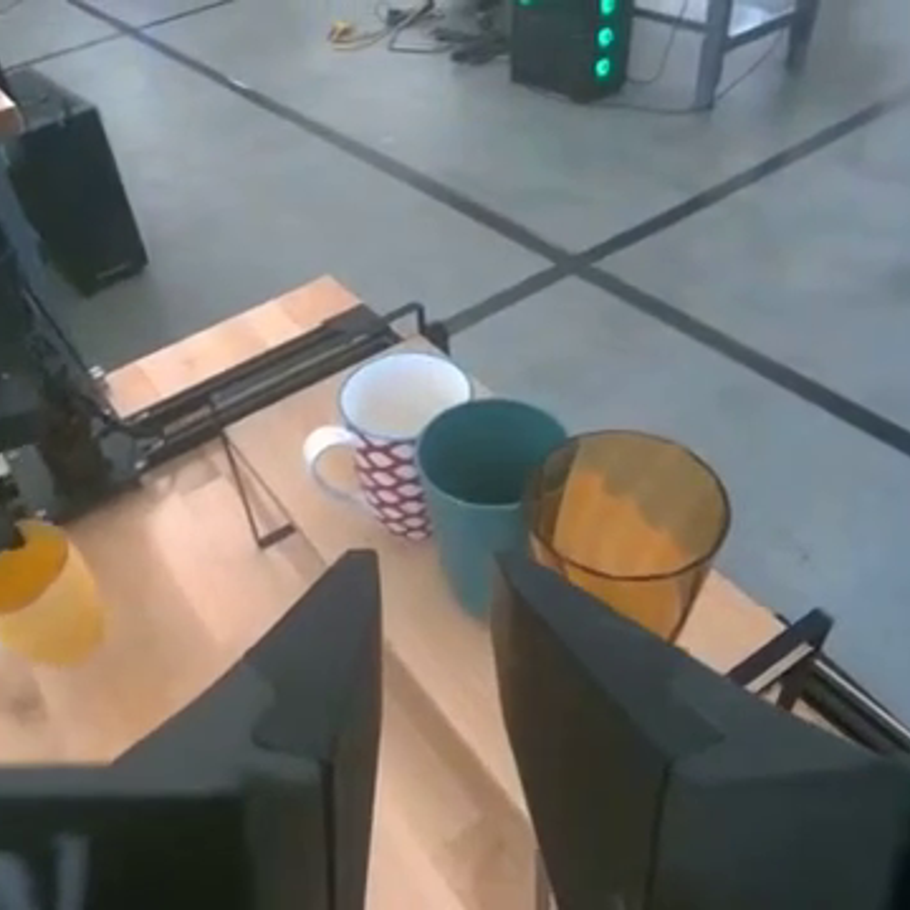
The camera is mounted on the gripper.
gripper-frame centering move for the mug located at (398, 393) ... 0.7 cm to the right and 9.3 cm down
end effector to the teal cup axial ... 35.6 cm
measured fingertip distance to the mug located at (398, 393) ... 42.1 cm
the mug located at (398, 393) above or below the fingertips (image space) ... above
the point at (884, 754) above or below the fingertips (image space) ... below
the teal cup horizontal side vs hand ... right
